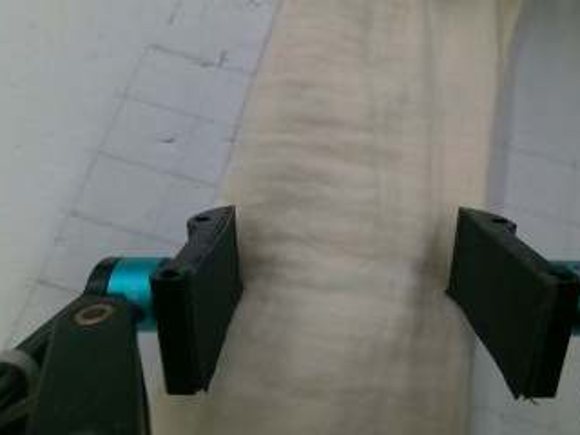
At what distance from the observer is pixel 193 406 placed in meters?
0.085

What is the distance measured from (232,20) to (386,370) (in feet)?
0.394

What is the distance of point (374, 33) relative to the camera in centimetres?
13.4

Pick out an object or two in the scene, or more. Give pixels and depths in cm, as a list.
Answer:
- cloth (359, 245): 9.4 cm

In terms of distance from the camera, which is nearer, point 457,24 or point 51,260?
point 51,260

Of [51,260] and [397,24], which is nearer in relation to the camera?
[51,260]

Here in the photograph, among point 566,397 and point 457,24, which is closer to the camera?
point 566,397

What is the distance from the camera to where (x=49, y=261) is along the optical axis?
4.27 inches

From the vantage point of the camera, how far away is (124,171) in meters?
0.117

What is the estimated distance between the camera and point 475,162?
114 millimetres

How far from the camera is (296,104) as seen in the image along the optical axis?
0.114 m

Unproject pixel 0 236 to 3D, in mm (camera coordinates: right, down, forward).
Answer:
(-79, 5, 110)

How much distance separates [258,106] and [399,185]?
0.173 ft

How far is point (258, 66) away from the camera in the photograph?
5.10 inches

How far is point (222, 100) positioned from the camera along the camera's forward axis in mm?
125

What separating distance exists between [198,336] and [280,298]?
27 mm

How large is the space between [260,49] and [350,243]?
7.7cm

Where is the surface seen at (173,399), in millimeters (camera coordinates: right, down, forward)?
(-25, 40, 86)
